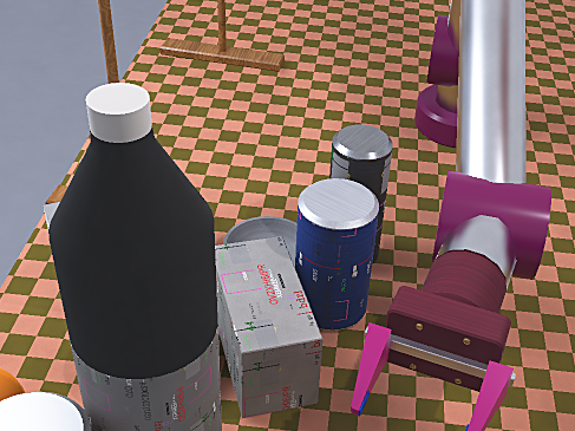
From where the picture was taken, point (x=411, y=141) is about 37.7 in away.
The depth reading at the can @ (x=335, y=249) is 25.6 in.
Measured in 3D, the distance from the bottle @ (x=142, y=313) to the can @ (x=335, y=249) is 9.6 in.
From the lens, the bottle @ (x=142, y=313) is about 17.2 in away.
